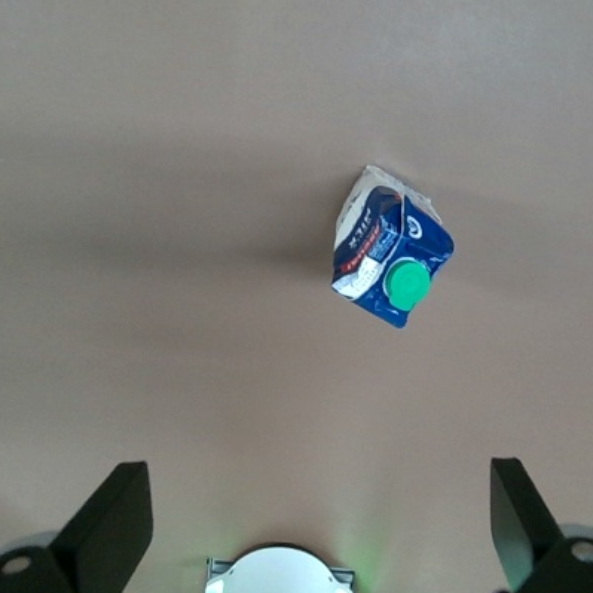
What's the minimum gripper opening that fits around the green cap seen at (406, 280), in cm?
Roughly 3.5 centimetres.

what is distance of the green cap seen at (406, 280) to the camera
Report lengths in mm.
Roughly 406 millimetres.

